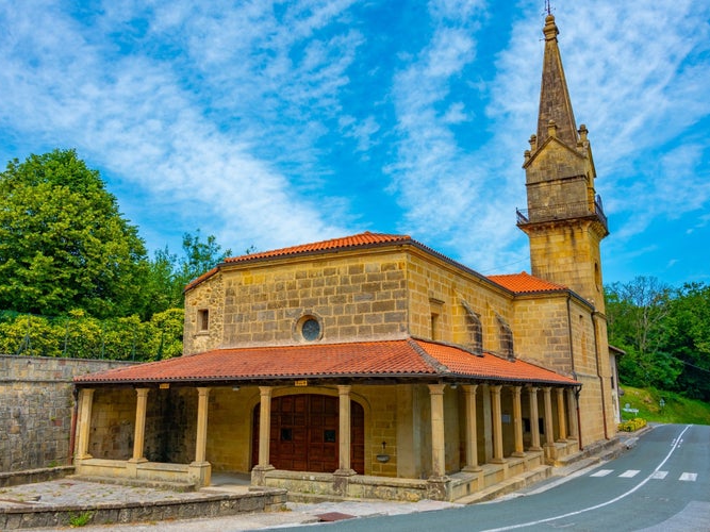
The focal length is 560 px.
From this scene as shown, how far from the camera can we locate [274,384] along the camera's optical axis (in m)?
15.0

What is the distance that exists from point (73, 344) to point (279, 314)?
8.74m

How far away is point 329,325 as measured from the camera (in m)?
17.8

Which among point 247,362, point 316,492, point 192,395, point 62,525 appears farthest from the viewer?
point 192,395

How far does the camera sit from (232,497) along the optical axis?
37.4 ft

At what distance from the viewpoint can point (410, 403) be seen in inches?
616

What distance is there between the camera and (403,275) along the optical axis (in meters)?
16.8

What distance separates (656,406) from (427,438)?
4604 centimetres

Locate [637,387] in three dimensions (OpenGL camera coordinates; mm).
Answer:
(28219, -12198, -55573)

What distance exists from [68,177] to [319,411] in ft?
72.9

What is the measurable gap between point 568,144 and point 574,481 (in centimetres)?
1895

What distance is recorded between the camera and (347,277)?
1776 cm

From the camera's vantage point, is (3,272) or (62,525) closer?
(62,525)

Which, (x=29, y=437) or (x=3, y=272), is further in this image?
(x=3, y=272)

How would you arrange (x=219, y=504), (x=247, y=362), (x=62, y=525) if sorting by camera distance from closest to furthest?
(x=62, y=525), (x=219, y=504), (x=247, y=362)

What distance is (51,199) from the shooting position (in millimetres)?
28847

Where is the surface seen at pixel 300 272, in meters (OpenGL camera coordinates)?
(-1.80, -0.23, -18.71)

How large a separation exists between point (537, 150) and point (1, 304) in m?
28.2

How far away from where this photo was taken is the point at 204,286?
21.6 meters

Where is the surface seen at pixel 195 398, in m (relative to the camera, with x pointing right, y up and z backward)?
(-5.80, -4.82, -20.55)

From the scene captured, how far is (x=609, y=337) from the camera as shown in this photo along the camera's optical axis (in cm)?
5839

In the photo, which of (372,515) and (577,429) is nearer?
(372,515)

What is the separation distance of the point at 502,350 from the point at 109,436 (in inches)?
576
